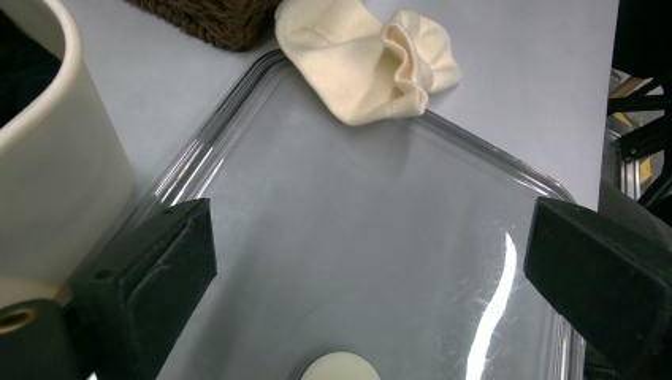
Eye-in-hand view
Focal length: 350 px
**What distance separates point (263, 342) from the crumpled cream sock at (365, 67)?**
5.4 in

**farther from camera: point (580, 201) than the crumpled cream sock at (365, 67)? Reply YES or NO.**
YES

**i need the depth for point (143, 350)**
2.5 in

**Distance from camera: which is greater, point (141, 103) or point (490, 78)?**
point (490, 78)

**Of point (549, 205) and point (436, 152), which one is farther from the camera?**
point (436, 152)

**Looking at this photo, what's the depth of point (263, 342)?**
5.2 in

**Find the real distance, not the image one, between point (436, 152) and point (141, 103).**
5.9 in

